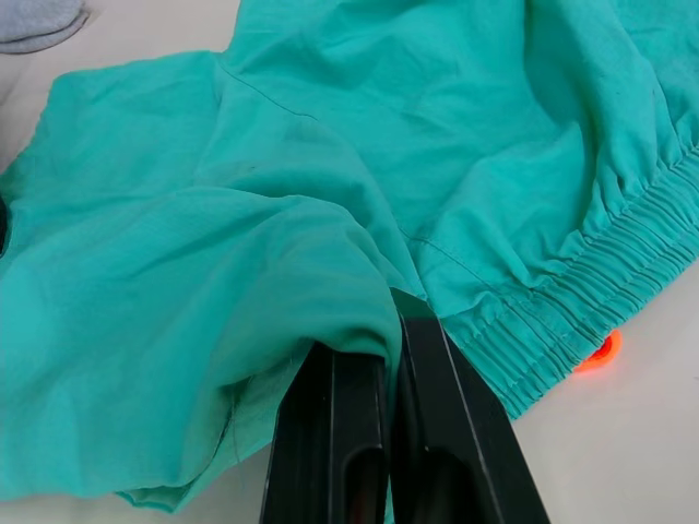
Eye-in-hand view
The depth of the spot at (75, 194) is 22.7 centimeters.
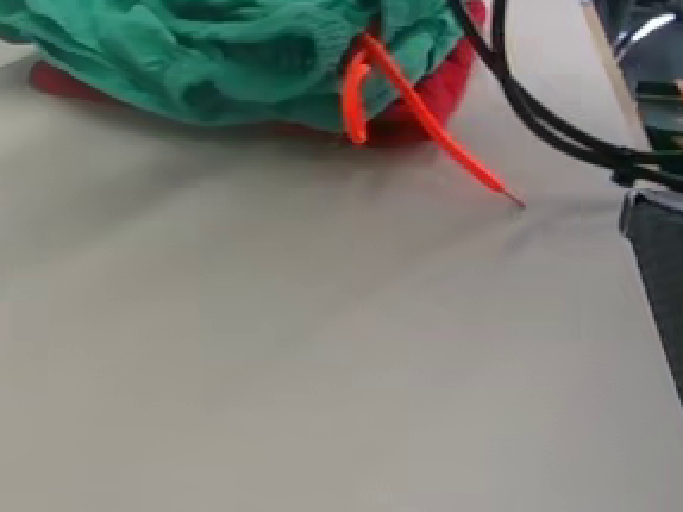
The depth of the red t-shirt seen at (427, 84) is 45.0 centimeters.
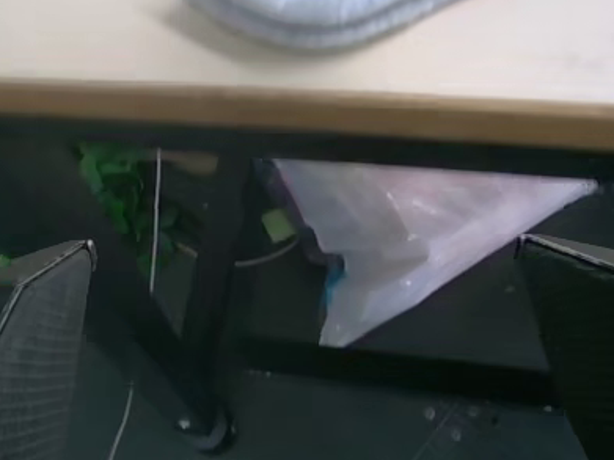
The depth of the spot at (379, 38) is 22.3 centimeters.
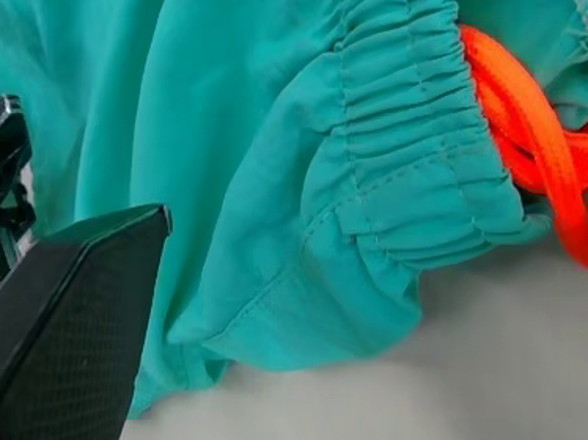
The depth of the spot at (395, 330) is 12.1 centimeters.
